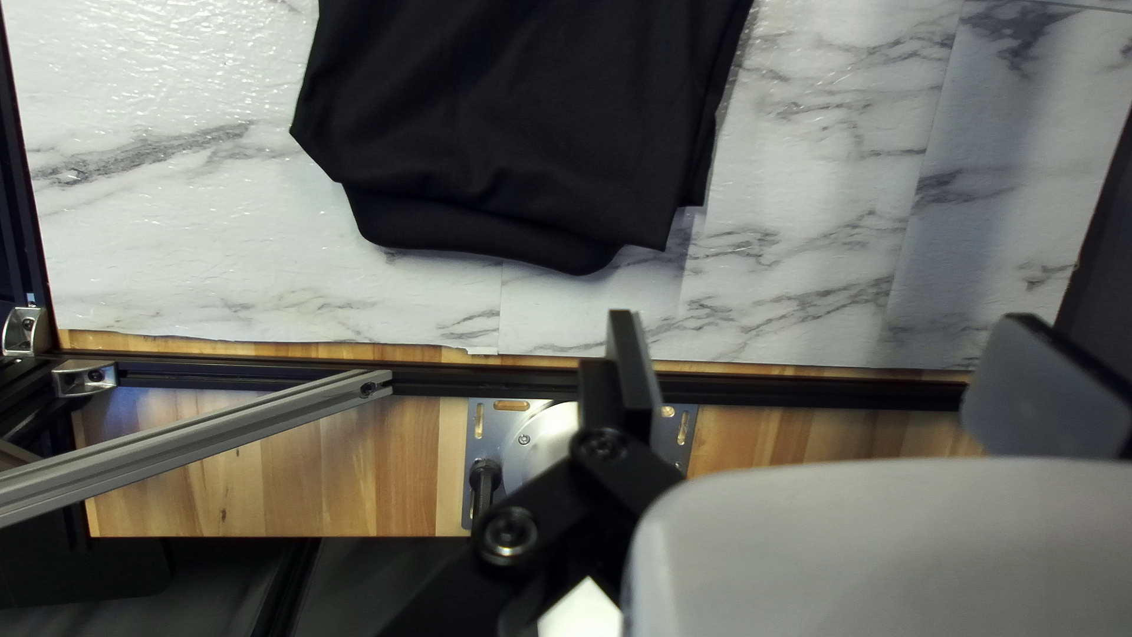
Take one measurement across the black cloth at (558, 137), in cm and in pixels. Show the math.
Actual size: about 27.7 cm
Opposite edges: (294, 137), (713, 137)
Size in pixels = 713 - 294 = 419 px
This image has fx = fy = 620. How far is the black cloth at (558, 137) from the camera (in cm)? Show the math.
Distance from the camera = focal length * actual size / size in pixels = 620 * 27.7 / 419 = 41.0 cm
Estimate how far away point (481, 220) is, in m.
0.422
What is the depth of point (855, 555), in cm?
6.6
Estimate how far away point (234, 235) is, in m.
0.422
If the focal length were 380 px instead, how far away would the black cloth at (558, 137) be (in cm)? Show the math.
Distance from the camera = focal length * actual size / size in pixels = 380 * 27.7 / 419 = 25.1 cm
